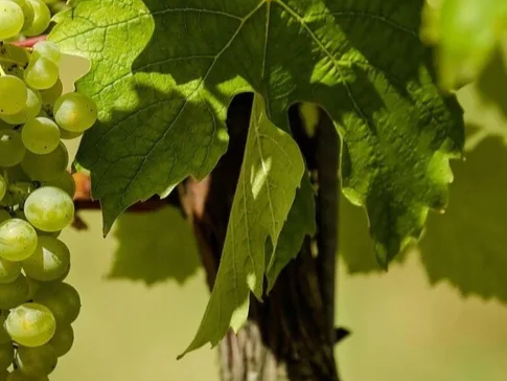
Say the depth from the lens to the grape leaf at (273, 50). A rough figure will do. 54 cm
